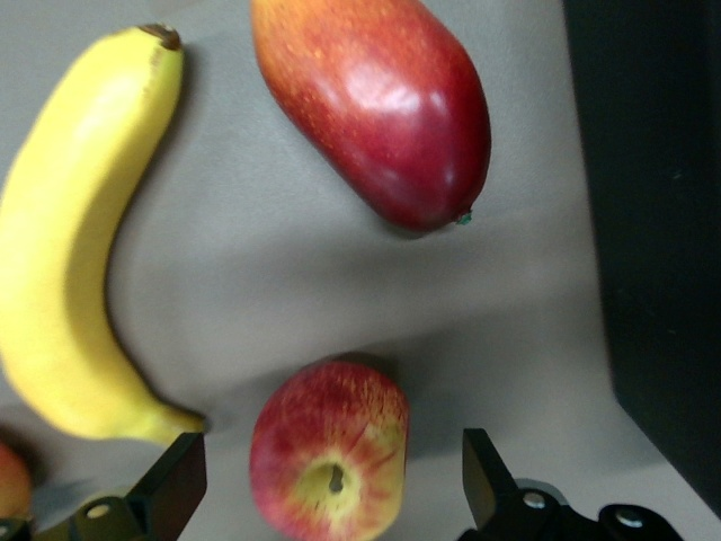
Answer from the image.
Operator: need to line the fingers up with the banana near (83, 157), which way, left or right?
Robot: left
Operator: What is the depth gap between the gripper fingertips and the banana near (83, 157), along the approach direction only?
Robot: approximately 1.0 cm
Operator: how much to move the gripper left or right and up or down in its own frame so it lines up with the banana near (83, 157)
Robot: left: 9.7 cm, up: 10.7 cm
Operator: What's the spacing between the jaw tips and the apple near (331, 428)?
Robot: approximately 0.6 cm
